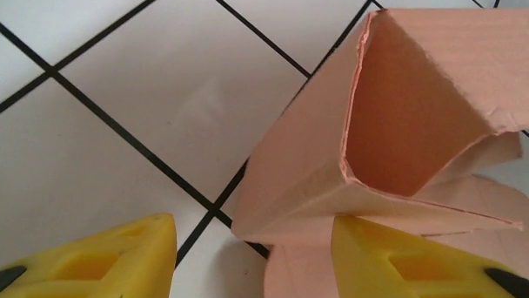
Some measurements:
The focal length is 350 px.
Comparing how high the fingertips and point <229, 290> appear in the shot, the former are higher.
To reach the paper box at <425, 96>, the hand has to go right.
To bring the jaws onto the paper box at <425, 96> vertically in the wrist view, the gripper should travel 43 millimetres up.
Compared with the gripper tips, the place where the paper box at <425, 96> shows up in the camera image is higher.
